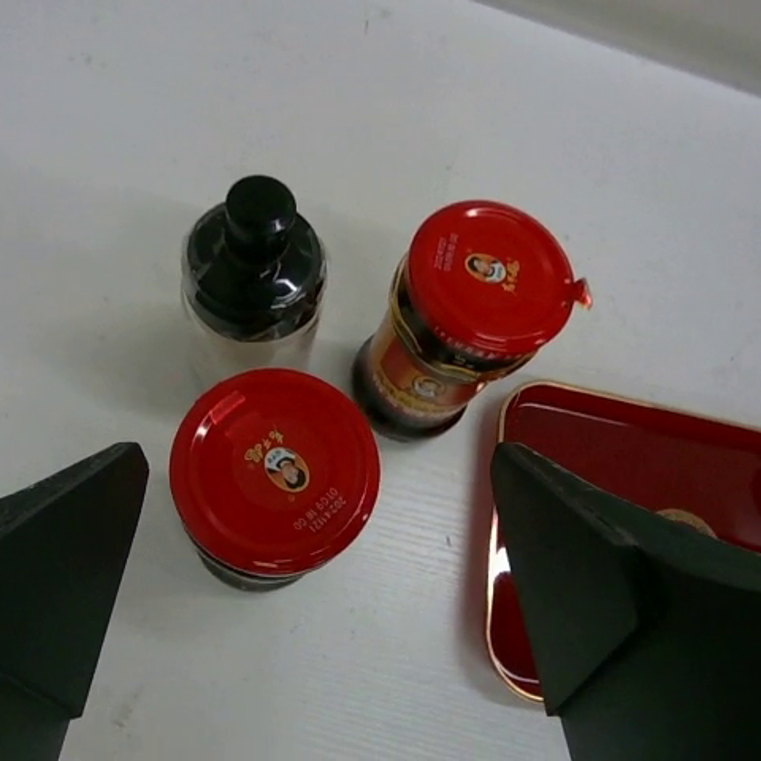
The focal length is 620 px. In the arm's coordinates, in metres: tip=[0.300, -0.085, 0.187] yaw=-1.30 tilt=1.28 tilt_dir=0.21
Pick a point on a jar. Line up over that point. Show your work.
Jar: at (275, 452)
Going straight down, the gripper lands at: (290, 502)
Offset right in the image ≈ -0.006 m
Offset up in the image ≈ 0.016 m
Image right, in the arm's axes = (cos(yaw), sin(yaw)) = (cos(-1.30), sin(-1.30)) = (0.267, -0.964)
Image up, in the arm's axes = (-sin(yaw), cos(yaw)) = (0.964, 0.267)
Move = offset right * image right + offset up * image up = -0.006 * (0.267, -0.964) + 0.016 * (0.964, 0.267) = (0.014, 0.010) m
New position = tip + move = (0.300, -0.085) + (0.014, 0.010) = (0.314, -0.075) m
Length of the move = sqrt(0.014^2 + 0.010^2) = 0.017 m
Lined up before moving (within 0.02 m)? 0.017 < 0.02, so yes
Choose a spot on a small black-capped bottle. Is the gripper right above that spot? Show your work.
Small black-capped bottle: at (254, 262)
Going straight down, the gripper lands at: (290, 502)
Offset right in the image ≈ -0.016 m
Offset up in the image ≈ 0.089 m
Image right, in the arm's axes = (cos(yaw), sin(yaw)) = (cos(-1.30), sin(-1.30)) = (0.267, -0.964)
Image up, in the arm's axes = (-sin(yaw), cos(yaw)) = (0.964, 0.267)
Move = offset right * image right + offset up * image up = -0.016 * (0.267, -0.964) + 0.089 * (0.964, 0.267) = (0.082, 0.039) m
New position = tip + move = (0.300, -0.085) + (0.082, 0.039) = (0.382, -0.046) m
Length of the move = sqrt(0.082^2 + 0.039^2) = 0.091 m
Lined up (within 0.02 m)? 0.091 >= 0.02, so no
